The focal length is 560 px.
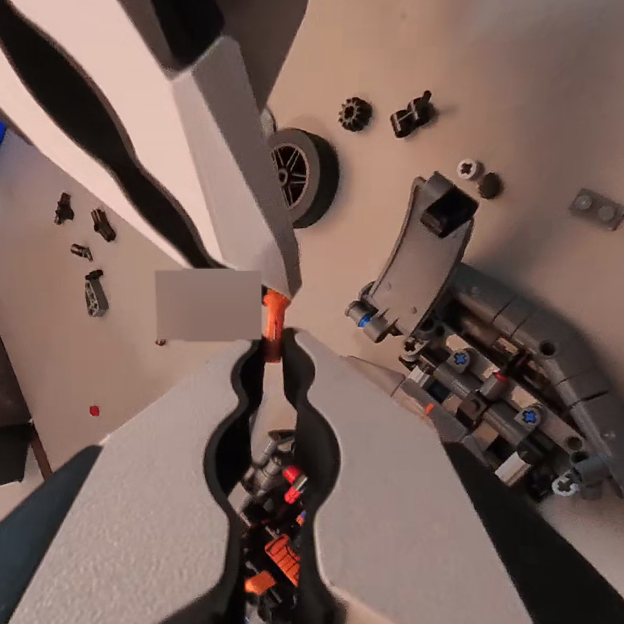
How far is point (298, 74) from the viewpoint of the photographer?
0.28 meters

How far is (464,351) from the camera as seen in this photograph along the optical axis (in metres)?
0.21

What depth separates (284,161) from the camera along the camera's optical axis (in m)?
0.27

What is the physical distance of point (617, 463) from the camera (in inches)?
6.81

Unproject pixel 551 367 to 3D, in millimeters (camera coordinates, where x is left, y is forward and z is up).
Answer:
(-79, 191, -21)

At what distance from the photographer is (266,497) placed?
247 mm

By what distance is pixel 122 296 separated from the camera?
369 mm

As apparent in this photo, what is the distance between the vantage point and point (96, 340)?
0.39 metres

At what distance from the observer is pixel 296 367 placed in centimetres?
12.0

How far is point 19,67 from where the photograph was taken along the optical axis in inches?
4.49

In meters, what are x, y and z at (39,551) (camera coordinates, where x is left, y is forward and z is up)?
(0.037, 0.069, -0.033)
